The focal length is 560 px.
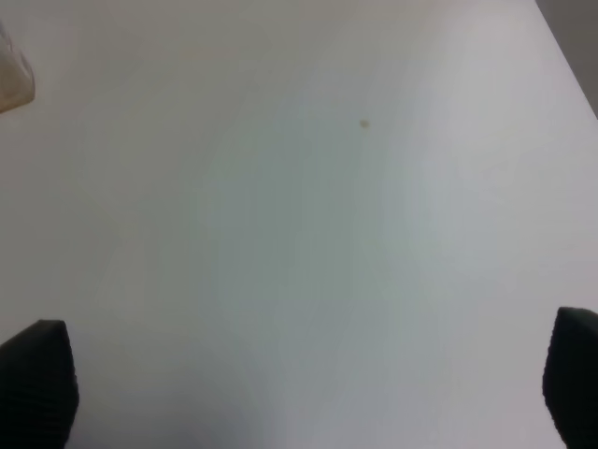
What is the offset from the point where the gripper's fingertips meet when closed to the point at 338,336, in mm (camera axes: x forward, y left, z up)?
(237, -22, -38)

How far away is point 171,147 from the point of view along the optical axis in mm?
446

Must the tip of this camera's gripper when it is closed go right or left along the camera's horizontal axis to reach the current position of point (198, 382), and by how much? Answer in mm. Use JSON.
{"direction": "left", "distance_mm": 65}

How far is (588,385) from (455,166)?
1.096 ft

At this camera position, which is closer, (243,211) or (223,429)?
(223,429)

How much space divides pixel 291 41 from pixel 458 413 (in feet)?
1.125

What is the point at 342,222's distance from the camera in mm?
403

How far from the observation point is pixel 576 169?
42.2cm

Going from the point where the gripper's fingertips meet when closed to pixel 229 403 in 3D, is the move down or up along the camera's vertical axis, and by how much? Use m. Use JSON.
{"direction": "down", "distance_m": 0.074}

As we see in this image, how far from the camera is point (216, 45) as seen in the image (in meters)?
0.508

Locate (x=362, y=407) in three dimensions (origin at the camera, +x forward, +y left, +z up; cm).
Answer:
(33.3, -3.8, -10.5)

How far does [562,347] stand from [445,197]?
0.302 metres

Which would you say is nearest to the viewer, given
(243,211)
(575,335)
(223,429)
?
(575,335)

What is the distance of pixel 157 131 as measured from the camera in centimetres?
45.5

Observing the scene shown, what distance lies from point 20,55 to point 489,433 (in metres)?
0.440

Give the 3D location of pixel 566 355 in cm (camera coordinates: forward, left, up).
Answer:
(11.4, -5.4, -2.6)

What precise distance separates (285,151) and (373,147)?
0.069 metres

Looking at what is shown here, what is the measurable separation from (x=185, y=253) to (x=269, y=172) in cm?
9.0

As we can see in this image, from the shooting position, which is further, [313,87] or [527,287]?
[313,87]

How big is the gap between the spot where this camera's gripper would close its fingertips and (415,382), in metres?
0.239

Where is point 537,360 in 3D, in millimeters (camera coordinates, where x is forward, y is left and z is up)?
(348, -148, -81)

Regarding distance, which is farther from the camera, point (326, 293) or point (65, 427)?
point (326, 293)

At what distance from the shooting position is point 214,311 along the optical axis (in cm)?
37.0

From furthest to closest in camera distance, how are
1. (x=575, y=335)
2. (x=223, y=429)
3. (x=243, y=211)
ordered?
(x=243, y=211) > (x=223, y=429) > (x=575, y=335)

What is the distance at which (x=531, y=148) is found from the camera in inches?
17.06

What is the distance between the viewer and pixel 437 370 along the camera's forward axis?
34.4 centimetres

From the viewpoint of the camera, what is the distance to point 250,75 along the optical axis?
48.7 centimetres
